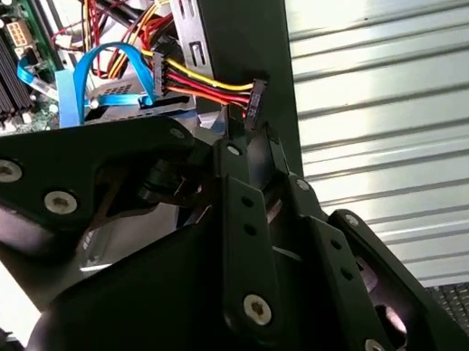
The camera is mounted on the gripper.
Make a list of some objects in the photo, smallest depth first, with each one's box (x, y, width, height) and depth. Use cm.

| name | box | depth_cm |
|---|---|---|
| blue flat cable | [55, 70, 29, 58] | 14.8 |
| blue flat cable | [73, 42, 83, 71] | 15.8 |
| multicolored wire cable | [166, 71, 84, 38] | 17.4 |
| blue flat cable | [97, 94, 46, 12] | 27.6 |
| blue flat cable | [16, 58, 18, 26] | 28.1 |

